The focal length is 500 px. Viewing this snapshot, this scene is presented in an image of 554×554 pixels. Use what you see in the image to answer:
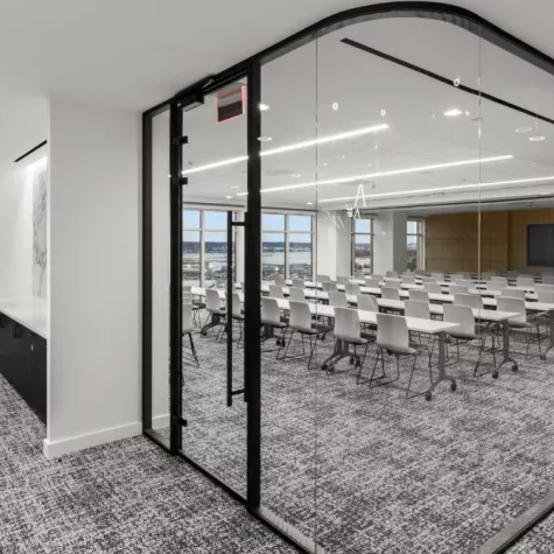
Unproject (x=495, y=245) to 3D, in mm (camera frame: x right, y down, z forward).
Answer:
(1193, -172, 2795)

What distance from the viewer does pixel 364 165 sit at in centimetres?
280

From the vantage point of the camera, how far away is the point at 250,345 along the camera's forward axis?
288cm

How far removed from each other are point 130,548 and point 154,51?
263 cm

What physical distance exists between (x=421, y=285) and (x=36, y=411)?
137 inches

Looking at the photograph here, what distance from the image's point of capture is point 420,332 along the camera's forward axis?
279 cm

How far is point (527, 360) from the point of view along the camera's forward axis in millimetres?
3084

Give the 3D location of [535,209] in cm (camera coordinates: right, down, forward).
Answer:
(156, -41, 308)

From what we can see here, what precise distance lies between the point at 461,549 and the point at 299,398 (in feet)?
3.79

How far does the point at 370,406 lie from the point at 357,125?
1653 millimetres

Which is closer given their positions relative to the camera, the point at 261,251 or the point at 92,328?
the point at 261,251

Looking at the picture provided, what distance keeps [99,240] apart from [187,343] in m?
1.05

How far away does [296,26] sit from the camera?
2.48 metres

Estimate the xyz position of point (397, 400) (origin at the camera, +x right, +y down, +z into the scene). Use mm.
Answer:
(677, 698, 2870)

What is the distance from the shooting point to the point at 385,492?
2.95 meters

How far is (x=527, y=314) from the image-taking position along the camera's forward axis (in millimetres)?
2994

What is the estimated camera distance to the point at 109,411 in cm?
391

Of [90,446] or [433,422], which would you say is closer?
[433,422]

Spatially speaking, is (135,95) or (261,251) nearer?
(261,251)

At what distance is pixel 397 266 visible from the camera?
2845mm

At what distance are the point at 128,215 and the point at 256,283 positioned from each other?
1.62m
